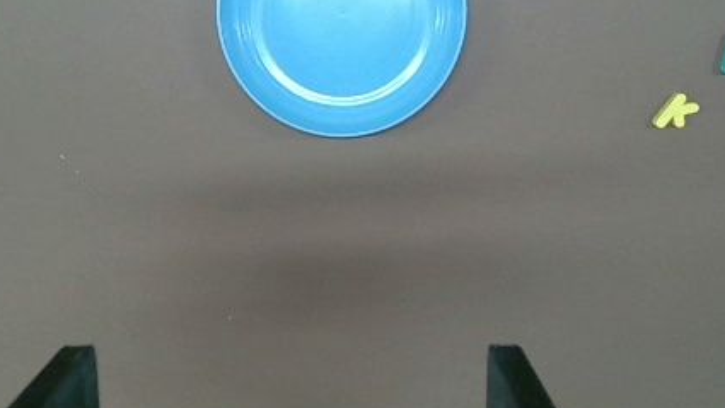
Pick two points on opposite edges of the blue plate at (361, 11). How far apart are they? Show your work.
Real size ≈ 19.7 cm
Endpoints: (217, 11), (466, 11)
Size in the image = 466 − 217 = 249 px
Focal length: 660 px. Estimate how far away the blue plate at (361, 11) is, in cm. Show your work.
Distance from the camera = focal length × real size ÷ size in the image = 660 × 19.7 ÷ 249 = 52.2 cm
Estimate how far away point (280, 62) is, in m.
0.543
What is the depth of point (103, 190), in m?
0.568
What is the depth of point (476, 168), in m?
0.555
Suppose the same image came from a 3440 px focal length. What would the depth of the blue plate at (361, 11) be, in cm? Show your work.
Distance from the camera = focal length × real size ÷ size in the image = 3440 × 19.7 ÷ 249 = 272.2 cm
